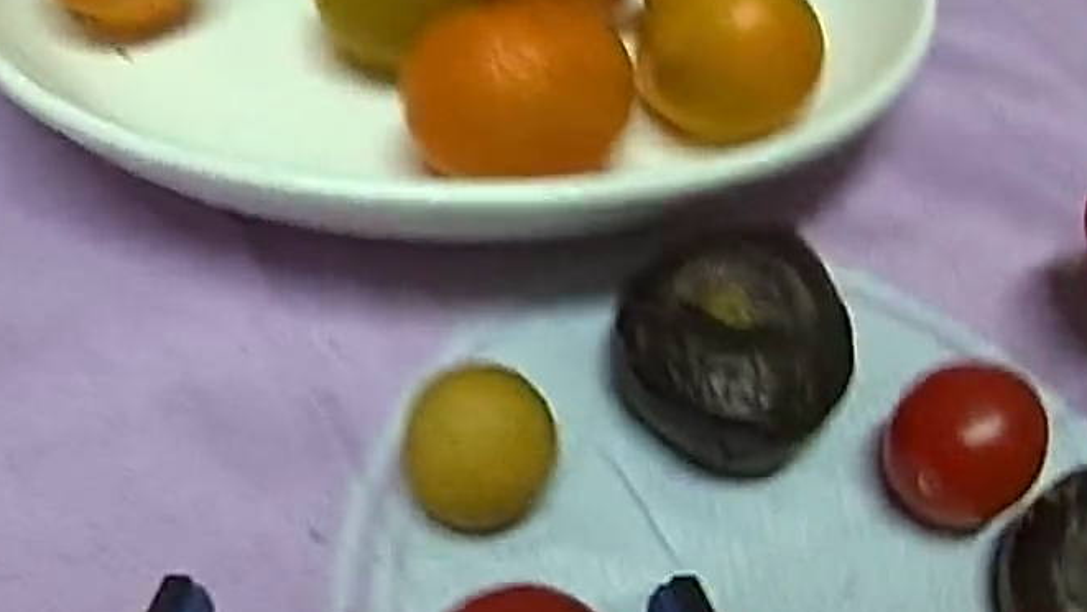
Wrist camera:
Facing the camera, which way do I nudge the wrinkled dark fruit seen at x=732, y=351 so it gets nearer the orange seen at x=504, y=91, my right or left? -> right
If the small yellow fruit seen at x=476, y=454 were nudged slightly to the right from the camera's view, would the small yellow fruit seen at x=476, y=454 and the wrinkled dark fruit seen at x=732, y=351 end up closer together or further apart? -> closer together
